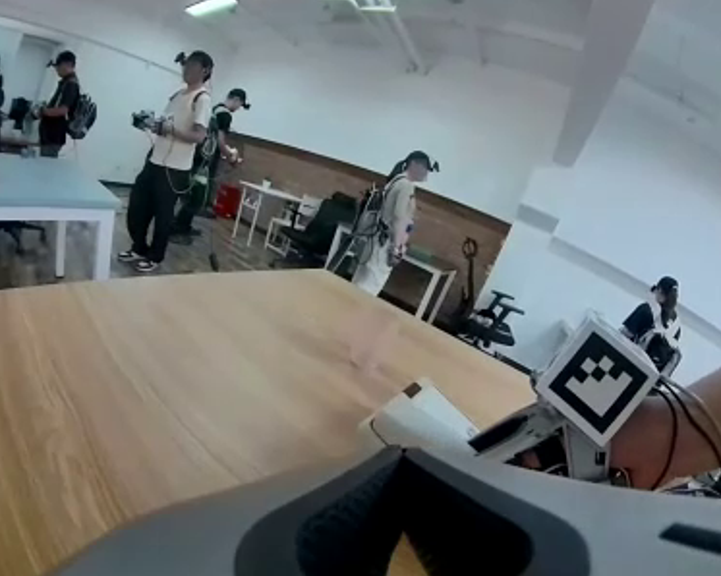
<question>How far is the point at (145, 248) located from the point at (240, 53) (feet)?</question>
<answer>14.7</answer>
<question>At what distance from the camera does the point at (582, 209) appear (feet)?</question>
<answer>7.9</answer>
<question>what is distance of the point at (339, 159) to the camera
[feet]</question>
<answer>12.1</answer>
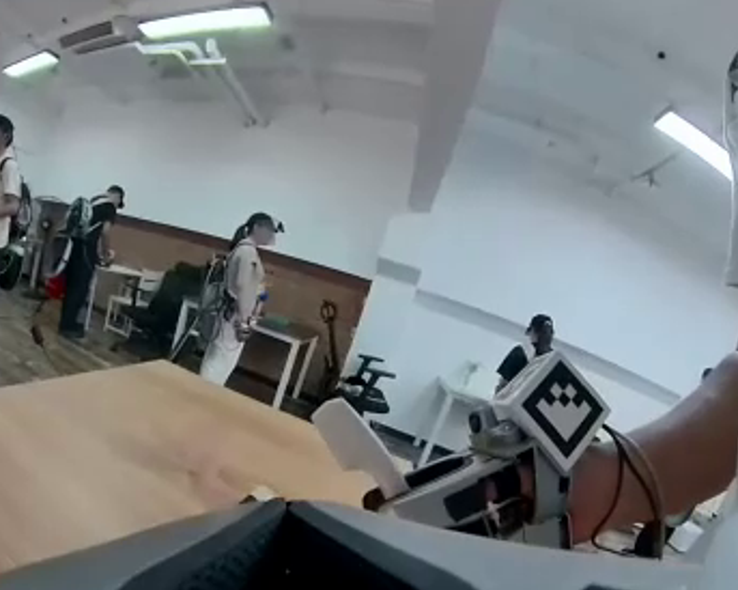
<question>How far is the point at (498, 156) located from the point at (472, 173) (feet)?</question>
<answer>1.1</answer>
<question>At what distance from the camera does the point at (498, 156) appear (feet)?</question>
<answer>10.6</answer>
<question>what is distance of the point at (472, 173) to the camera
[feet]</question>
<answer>10.7</answer>
